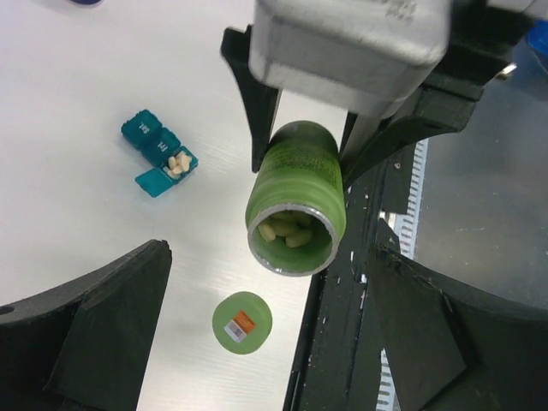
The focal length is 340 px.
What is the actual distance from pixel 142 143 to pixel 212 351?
243mm

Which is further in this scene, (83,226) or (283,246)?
(83,226)

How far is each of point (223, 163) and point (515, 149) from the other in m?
0.53

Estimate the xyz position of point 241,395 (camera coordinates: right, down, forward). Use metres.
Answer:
(-0.036, 0.208, 0.370)

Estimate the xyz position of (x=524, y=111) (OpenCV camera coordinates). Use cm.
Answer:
(47.1, -18.0, 62.7)

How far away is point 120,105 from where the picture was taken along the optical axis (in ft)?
1.28

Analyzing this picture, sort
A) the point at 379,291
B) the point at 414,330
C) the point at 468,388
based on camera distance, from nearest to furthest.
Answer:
the point at 468,388
the point at 414,330
the point at 379,291

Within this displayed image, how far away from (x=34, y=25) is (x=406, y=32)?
0.47 meters

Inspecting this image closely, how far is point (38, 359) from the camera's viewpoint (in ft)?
0.22

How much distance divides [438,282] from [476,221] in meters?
0.51

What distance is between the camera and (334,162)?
0.19m

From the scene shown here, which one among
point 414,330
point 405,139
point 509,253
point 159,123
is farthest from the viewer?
point 509,253

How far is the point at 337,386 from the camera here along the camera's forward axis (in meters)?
0.41

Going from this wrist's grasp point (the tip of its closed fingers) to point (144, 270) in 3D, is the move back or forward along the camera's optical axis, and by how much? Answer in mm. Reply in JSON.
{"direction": "back", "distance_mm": 30}

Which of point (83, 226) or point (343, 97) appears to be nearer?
point (343, 97)

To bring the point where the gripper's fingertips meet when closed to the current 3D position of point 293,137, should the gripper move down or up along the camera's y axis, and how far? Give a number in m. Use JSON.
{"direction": "up", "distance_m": 0.059}

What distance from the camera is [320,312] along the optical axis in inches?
16.49

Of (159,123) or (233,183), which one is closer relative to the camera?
(159,123)

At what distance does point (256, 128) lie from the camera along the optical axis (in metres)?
0.19

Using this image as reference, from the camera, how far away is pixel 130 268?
0.356ft

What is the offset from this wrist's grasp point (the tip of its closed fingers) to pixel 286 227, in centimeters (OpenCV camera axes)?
(0.9, -0.8, 2.8)

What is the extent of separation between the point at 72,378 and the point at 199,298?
1.010 ft

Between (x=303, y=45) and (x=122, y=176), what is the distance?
1.154 ft

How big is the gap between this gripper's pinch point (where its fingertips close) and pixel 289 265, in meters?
0.02

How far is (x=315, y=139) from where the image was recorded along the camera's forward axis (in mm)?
197

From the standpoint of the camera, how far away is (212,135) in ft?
1.38

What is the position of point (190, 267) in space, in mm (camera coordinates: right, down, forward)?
(-95, 68, 380)
